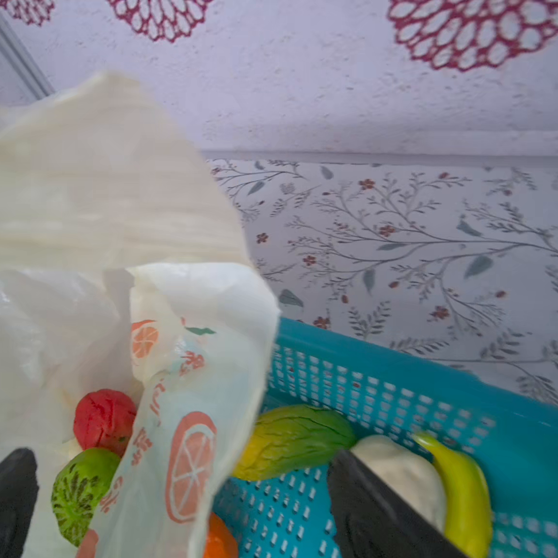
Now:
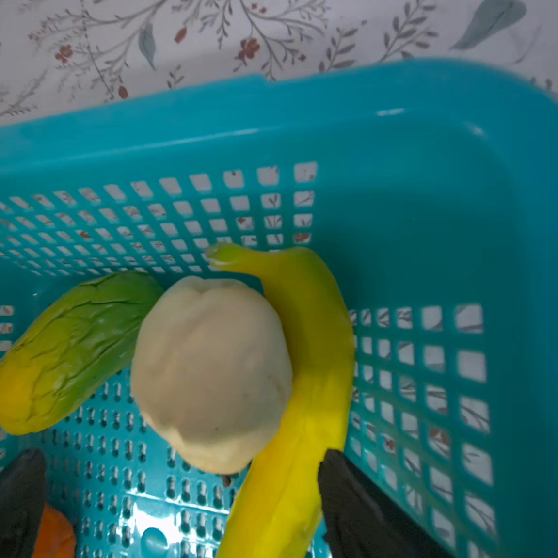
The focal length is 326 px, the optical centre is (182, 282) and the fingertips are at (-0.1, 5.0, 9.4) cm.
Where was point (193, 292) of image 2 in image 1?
[393, 448]
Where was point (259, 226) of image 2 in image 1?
[443, 430]
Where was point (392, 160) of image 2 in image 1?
[542, 444]
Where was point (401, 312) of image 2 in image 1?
[530, 521]
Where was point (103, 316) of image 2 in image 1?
[317, 432]
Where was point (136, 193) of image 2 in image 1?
[384, 386]
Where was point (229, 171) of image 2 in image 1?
[444, 403]
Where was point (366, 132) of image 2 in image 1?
[529, 427]
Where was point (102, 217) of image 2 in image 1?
[349, 383]
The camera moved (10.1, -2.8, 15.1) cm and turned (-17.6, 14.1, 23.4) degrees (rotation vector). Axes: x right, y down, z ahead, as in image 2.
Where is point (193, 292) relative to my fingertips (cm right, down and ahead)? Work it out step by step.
Same point in image 1: (393, 448)
Lens distortion: small
With the camera's turn undone = (393, 448) rotated by (17.6, -14.1, -23.4) degrees = (306, 263)
Disparity in x = 306 − 193 = 113 px
Pixels from centre = 306 − 182 = 124 px
Depth = (focal length × move right − pixels from centre × move ahead) / disparity = (326 × 10.1 − 124 × 15.1) / 113 = (3292.6 − 1872.4) / 113 = 1420.2 / 113 = 12.6 cm
Right of the camera = (x − centre x) × depth / focal length = (193 − 182) × 12.6 / 326 = 0.4 cm
Down from the camera = (y − centre y) × depth / focal length = (292 − 282) × 12.6 / 326 = 0.4 cm
Offset = (right, down, depth) − fingertips = (0.4, 0.4, 12.6) − (-0.1, 5.0, 9.4) = (0.5, -4.6, 3.2) cm
Between the fingers? no
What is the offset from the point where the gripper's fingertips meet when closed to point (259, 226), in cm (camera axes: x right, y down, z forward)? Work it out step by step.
Same point in image 1: (443, 430)
Lens distortion: small
With the camera's turn undone = (443, 430) rotated by (17.6, -14.1, -23.4) degrees = (337, 232)
Disparity in x = 337 − 259 = 78 px
Pixels from centre = 337 − 182 = 155 px
Depth = (focal length × move right − pixels from centre × move ahead) / disparity = (326 × 10.1 − 155 × 15.1) / 78 = (3292.6 − 2340.5) / 78 = 952.1 / 78 = 12.2 cm
Right of the camera = (x − centre x) × depth / focal length = (259 − 182) × 12.2 / 326 = 2.9 cm
Down from the camera = (y − centre y) × depth / focal length = (226 − 282) × 12.2 / 326 = -2.1 cm
Offset = (right, down, depth) − fingertips = (2.9, -2.1, 12.2) − (-0.1, 5.0, 9.4) = (3.0, -7.1, 2.8) cm
Between the fingers? no
